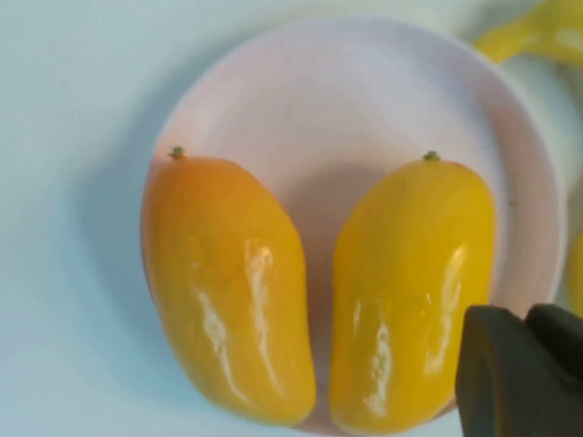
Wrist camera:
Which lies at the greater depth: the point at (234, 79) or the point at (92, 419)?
point at (92, 419)
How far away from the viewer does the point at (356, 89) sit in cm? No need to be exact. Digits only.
28
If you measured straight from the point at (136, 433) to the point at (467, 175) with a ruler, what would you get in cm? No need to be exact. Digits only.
21
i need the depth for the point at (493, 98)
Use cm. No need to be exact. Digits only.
27
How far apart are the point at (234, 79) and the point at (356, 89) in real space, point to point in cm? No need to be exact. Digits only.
6
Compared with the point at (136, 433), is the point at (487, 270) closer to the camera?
yes
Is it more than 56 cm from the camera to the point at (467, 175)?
no
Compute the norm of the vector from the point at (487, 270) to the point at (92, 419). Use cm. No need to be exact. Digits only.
22
